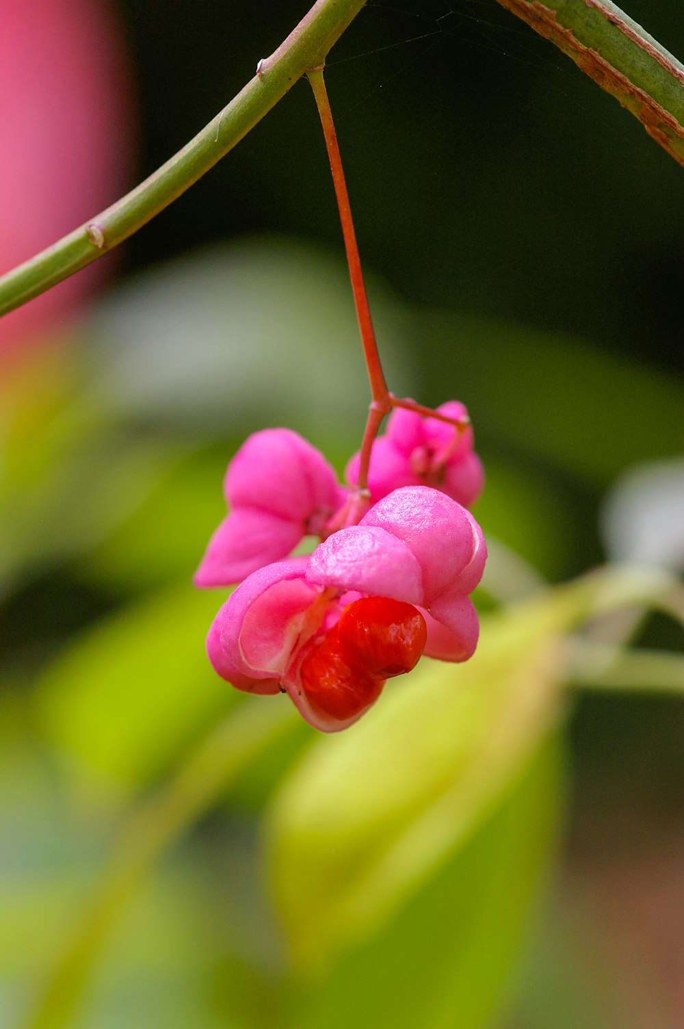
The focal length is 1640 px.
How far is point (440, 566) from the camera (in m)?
0.09
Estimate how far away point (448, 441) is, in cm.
10.6
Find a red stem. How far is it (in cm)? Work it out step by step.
Location: (362, 298)
Edges: (316, 70), (365, 496)
Size in pixels = sqrt((365 - 316)^2 + (496 - 70)^2) = 429 px
True size ≈ 2.5 cm
Distance from the camera = focal length * true size / size in pixels = 1640 * 2.5 / 429 = 9.6 cm
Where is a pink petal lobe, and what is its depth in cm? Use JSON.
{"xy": [234, 624], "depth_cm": 8.8}
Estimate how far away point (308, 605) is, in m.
0.09
